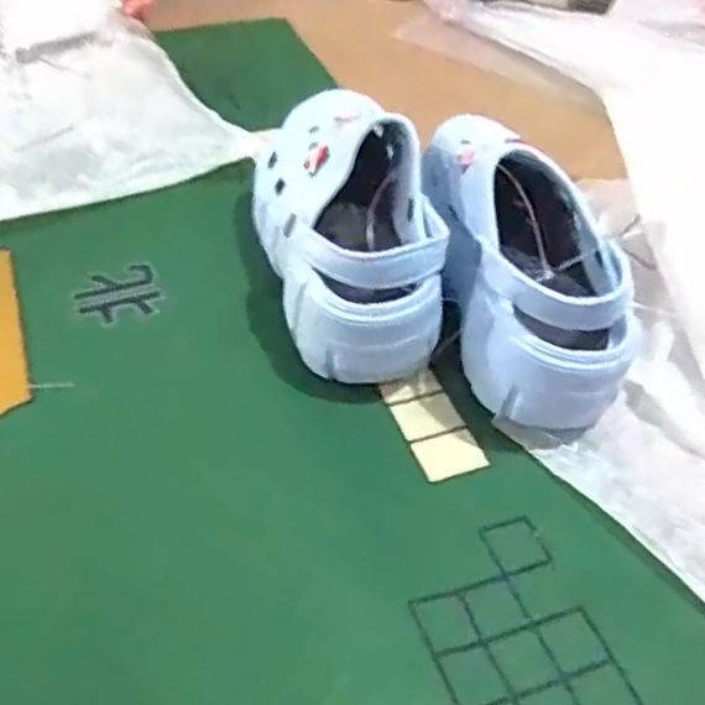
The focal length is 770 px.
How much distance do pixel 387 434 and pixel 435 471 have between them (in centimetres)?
3.8

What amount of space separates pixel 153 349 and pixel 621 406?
0.30m

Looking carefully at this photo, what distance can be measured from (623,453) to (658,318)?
11.7 centimetres

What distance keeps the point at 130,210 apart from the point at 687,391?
41.6cm

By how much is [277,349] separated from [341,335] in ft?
0.20

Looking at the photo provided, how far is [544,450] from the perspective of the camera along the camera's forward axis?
1.488 ft

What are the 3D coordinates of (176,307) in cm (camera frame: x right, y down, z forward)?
(-11.7, -3.0, 51.5)

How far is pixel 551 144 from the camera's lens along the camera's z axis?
72.6cm

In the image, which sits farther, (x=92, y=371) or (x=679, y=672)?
(x=92, y=371)

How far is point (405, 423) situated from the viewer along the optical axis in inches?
18.52

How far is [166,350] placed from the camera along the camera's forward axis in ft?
1.59

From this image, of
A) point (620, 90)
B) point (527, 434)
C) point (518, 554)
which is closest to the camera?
point (518, 554)

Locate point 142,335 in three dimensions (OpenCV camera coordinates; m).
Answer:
(-0.134, -0.011, 0.493)

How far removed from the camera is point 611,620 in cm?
38.9

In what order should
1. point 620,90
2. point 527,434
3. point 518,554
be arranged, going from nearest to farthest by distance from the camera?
point 518,554 < point 527,434 < point 620,90

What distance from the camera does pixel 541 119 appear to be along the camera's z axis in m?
0.74

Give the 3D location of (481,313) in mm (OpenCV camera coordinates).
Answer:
(77, -23, 457)

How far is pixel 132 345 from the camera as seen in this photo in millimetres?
486

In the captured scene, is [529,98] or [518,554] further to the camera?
[529,98]

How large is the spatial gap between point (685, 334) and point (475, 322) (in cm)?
15.6

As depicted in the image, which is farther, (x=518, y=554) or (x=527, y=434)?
(x=527, y=434)

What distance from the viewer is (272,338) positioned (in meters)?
0.50

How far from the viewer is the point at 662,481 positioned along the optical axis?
440 millimetres
